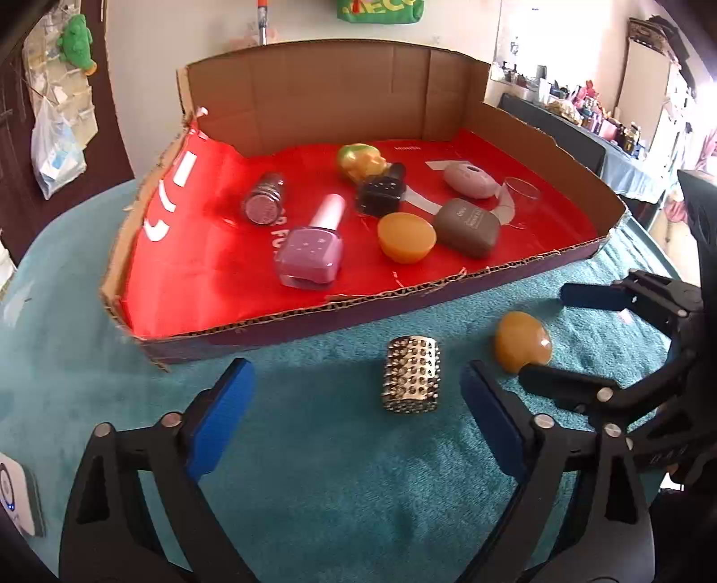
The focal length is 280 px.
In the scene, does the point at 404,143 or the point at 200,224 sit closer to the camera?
the point at 200,224

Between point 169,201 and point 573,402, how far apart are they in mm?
266

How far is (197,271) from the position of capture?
0.15 meters

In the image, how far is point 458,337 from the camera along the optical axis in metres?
0.14

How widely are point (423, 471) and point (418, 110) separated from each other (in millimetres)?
370

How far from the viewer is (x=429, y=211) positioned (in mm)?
215

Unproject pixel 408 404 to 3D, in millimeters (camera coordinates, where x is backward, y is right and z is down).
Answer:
(-108, 22, 50)

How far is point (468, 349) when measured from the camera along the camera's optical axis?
14.0 cm

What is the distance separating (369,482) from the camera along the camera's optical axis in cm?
9.6

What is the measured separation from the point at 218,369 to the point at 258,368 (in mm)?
22

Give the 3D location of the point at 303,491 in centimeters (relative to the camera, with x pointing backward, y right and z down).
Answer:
(-9.1, -2.2, 8.6)

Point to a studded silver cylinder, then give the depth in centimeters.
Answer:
(411, 380), 10.8 centimeters

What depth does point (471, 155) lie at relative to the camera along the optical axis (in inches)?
12.26

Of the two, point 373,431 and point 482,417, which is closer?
point 482,417

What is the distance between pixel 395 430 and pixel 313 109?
0.32 meters

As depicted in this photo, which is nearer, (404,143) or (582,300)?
(582,300)

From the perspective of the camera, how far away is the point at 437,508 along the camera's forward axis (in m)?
0.09

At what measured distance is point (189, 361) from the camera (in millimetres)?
124

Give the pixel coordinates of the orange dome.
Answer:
(522, 343)

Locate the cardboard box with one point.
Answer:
(403, 306)
